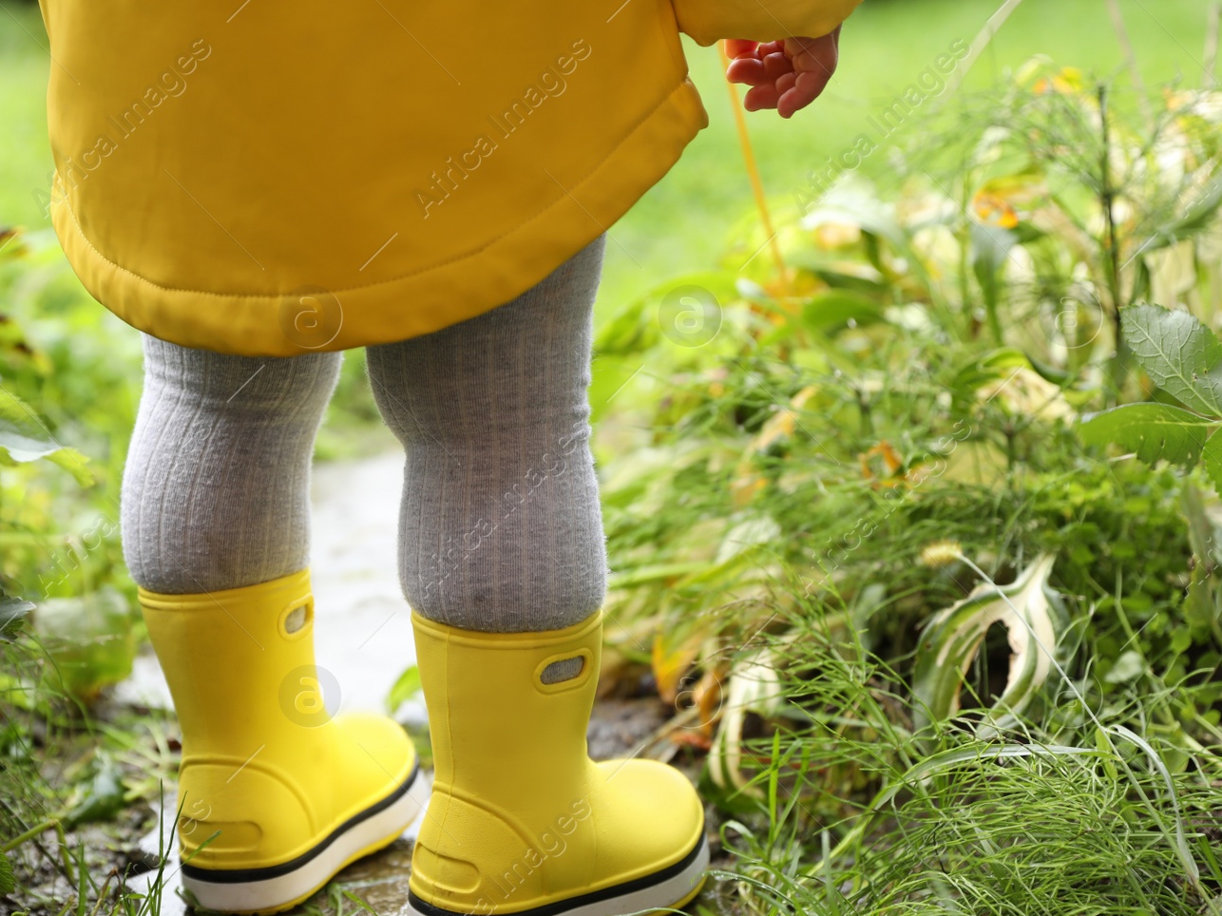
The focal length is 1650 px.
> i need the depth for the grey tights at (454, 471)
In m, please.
It's about 0.78 m away.
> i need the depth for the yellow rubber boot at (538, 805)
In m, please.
It's about 0.83 m away.
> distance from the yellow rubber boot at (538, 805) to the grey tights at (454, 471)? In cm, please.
Just about 18 cm.
